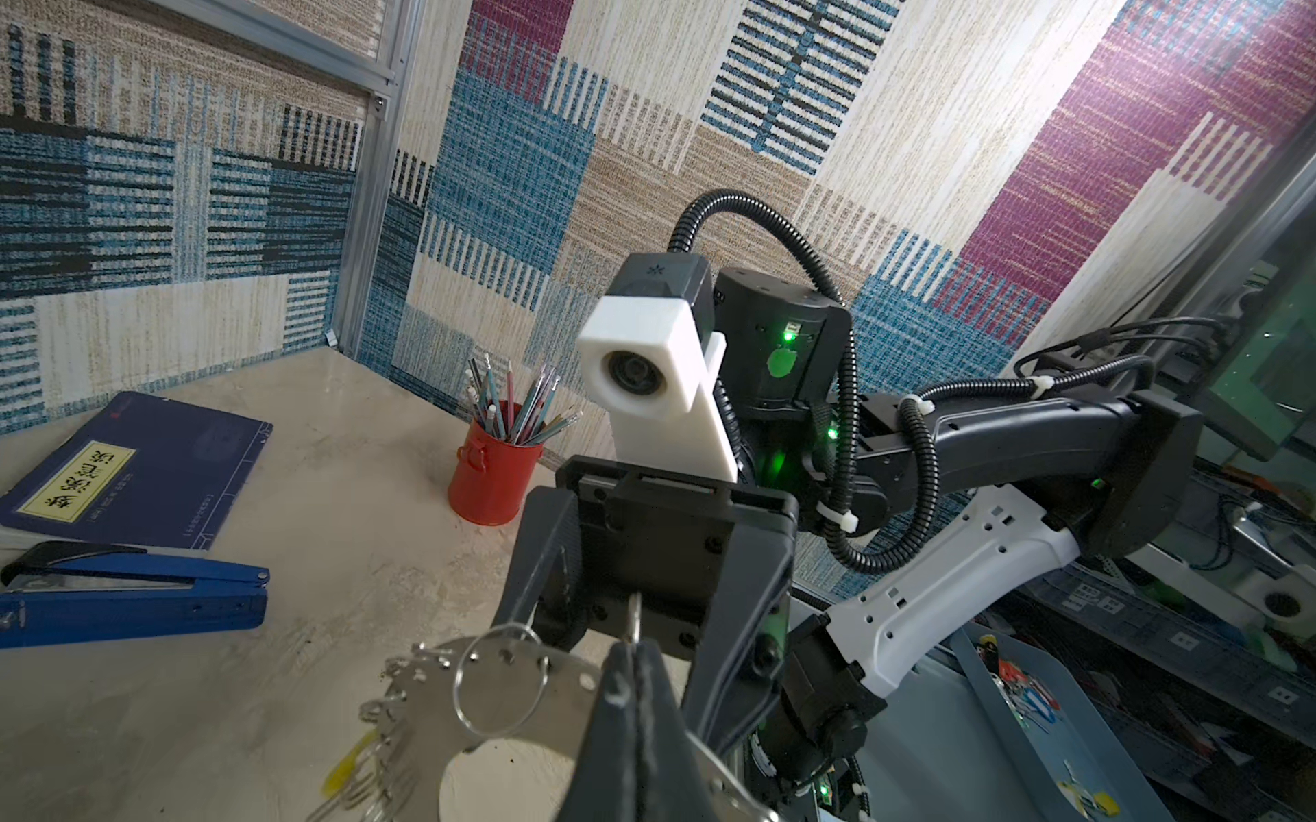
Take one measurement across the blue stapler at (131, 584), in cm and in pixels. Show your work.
Physical span ≈ 6.3 cm
Opposite edges: (129, 547), (136, 637)
Apparent span = √((136 − 129)² + (637 − 547)²) = 90 px
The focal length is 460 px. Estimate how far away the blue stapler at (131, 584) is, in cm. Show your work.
Distance from the camera = focal length × physical span / apparent span = 460 × 6.3 / 90 = 32.2 cm
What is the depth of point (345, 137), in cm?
63.9
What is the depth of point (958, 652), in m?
0.737
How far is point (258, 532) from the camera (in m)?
0.433
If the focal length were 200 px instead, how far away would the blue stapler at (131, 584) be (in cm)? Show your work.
Distance from the camera = focal length × physical span / apparent span = 200 × 6.3 / 90 = 14.0 cm
